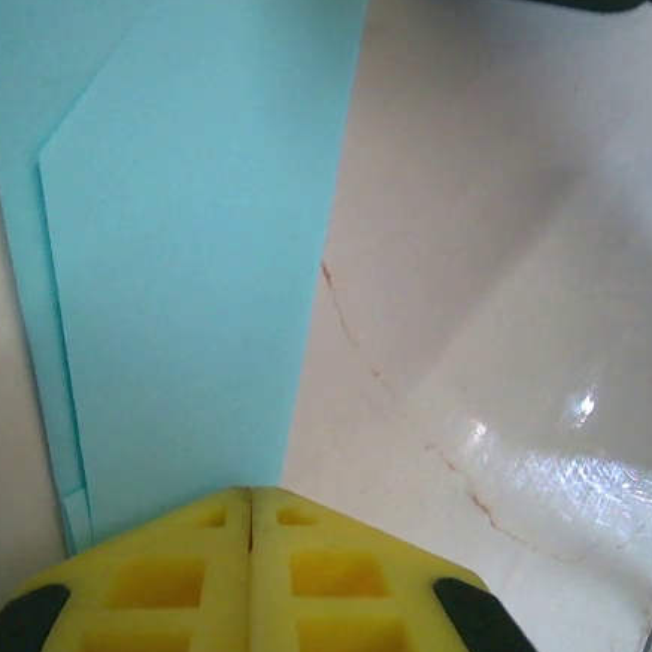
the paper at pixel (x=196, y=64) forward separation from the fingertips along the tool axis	0.023 m
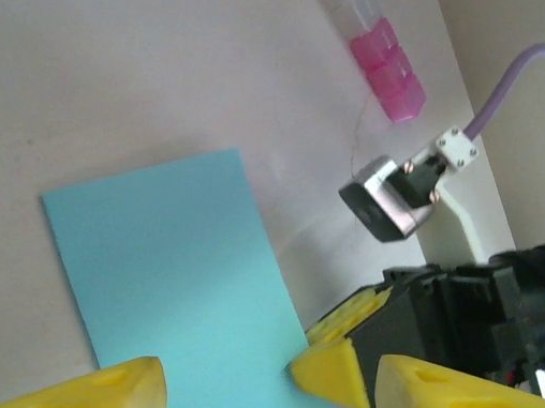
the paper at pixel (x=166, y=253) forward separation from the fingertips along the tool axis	0.109 m
